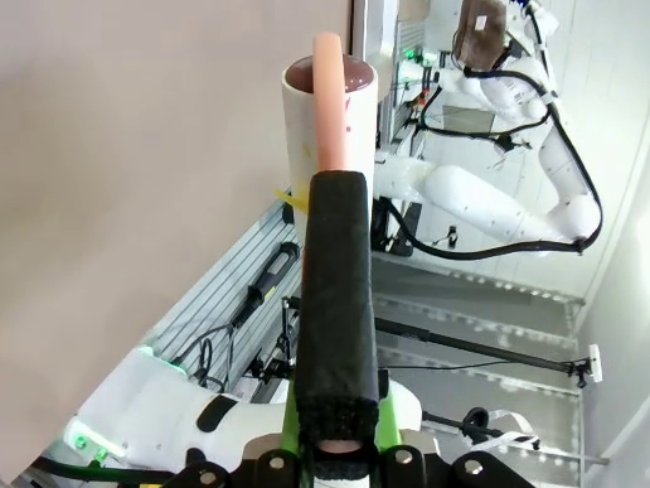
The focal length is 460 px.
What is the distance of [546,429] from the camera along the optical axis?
296.6 cm

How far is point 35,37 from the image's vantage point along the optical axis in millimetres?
208

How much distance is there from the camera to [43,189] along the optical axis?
0.247 m

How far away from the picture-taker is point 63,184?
0.263 m

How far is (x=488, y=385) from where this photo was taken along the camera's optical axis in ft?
10.812

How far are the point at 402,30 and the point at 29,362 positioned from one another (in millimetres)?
2219

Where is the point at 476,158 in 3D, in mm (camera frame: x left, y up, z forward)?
(-1291, 730, 3699)

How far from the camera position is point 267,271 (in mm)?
981

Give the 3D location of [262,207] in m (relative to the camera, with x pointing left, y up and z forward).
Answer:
(0.079, 0.047, 0.577)

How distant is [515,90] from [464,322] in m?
3.170

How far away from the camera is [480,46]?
86.0cm

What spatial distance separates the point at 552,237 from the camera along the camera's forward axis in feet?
3.270

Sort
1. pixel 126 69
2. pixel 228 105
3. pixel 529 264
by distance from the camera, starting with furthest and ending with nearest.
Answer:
pixel 529 264 > pixel 228 105 > pixel 126 69

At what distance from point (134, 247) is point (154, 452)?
0.249m

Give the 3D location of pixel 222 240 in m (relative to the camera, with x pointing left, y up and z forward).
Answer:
(0.113, 0.004, 0.494)

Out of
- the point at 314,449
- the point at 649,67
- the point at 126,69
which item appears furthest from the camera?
the point at 649,67

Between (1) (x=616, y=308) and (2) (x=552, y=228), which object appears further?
(1) (x=616, y=308)

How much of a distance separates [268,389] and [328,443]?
0.928 m

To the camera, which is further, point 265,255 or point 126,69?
point 265,255

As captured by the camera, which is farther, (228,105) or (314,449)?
(228,105)

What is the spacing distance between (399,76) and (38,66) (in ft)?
6.733

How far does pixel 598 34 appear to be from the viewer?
299.5 cm

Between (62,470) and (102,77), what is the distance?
437 mm
